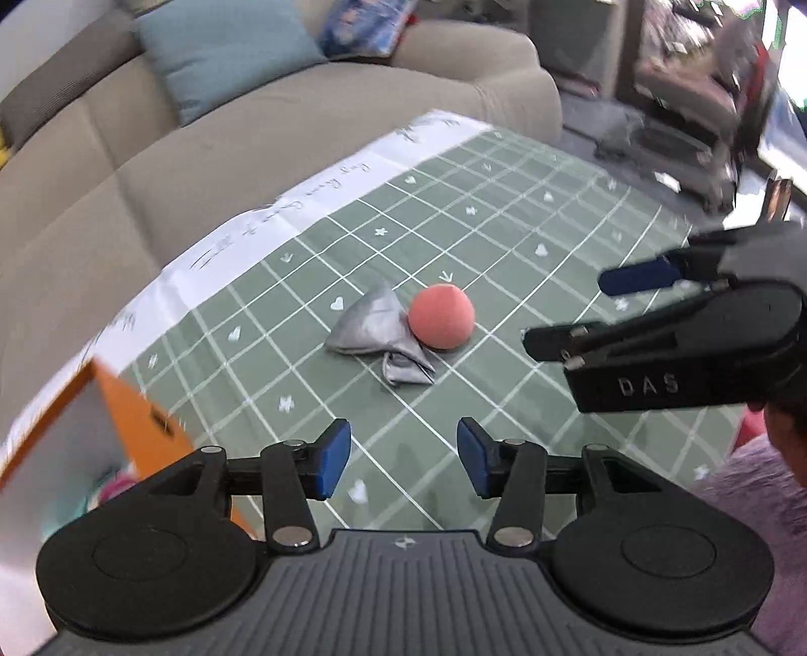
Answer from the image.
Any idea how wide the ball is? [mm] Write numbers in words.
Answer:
Fifty-one millimetres.
